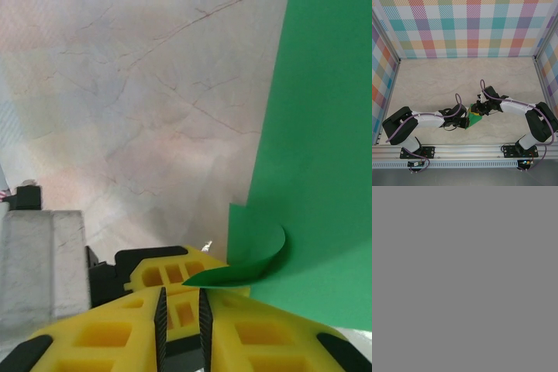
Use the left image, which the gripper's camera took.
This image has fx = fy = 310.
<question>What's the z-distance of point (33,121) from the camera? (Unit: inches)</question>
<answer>13.2in.</answer>
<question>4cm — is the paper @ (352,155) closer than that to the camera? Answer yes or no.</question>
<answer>No.</answer>
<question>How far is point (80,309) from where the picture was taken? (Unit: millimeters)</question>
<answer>78mm.</answer>
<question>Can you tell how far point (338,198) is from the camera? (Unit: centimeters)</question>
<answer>11.1cm.</answer>
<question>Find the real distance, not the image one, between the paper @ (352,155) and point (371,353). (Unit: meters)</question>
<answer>0.087m.</answer>
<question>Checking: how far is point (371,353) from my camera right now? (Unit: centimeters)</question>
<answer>12.9cm.</answer>
